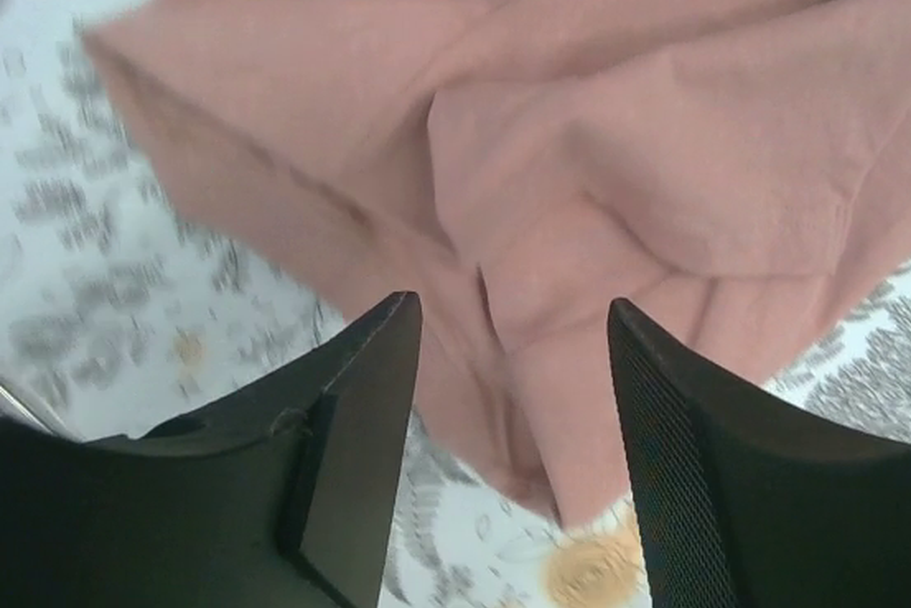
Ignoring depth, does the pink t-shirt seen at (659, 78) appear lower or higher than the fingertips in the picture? higher
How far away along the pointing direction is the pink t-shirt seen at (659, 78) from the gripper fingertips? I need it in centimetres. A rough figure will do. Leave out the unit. 9
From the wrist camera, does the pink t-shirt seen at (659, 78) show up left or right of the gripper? right
